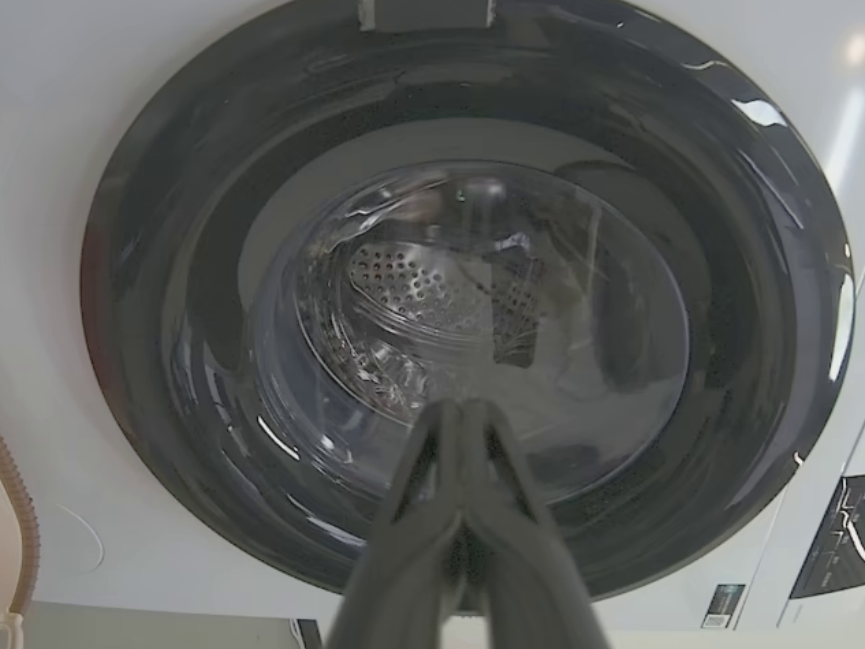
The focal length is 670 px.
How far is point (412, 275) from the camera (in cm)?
50.3
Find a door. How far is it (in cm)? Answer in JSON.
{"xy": [170, 299], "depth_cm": 45.8}
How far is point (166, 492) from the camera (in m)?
0.587
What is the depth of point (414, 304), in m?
0.519
